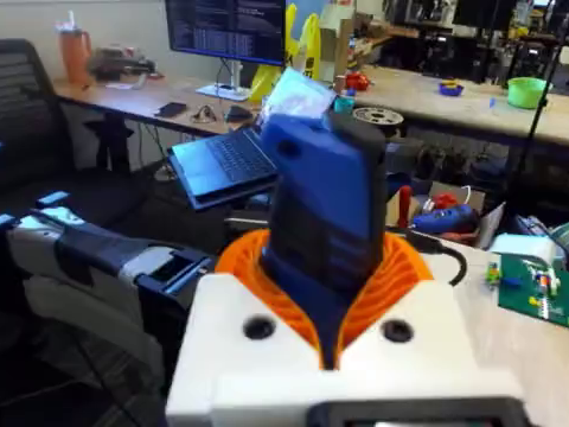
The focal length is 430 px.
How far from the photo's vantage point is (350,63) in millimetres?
2603

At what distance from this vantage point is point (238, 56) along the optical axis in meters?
1.940

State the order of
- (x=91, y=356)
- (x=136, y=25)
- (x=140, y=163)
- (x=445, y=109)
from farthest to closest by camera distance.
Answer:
(x=140, y=163), (x=136, y=25), (x=445, y=109), (x=91, y=356)

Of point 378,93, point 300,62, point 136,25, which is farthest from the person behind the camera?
point 136,25

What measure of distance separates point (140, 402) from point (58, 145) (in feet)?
3.906

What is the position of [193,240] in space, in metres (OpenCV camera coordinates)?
(-0.496, 0.146, 2.431)

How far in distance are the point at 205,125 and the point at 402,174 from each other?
1387mm

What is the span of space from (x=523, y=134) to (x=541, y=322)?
1.498 metres

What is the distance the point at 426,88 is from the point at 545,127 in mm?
711

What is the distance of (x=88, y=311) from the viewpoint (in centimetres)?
46.2

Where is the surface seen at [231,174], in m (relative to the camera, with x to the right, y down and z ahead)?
(-0.128, -0.095, 1.075)

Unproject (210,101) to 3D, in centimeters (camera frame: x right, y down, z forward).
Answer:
(-32.4, -49.5, 193.1)

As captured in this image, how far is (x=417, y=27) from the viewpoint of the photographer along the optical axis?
3735 mm

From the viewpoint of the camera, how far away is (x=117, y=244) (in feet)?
1.432

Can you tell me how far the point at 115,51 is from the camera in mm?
2274

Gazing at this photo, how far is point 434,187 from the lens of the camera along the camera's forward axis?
121.2 cm

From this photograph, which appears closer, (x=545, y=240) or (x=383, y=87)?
(x=545, y=240)

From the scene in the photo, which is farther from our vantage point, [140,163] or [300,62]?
[140,163]

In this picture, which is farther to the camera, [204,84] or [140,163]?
[140,163]

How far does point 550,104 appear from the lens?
2282 millimetres

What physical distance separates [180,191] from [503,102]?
2025 mm

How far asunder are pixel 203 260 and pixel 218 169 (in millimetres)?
702

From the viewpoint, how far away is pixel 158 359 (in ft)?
1.380
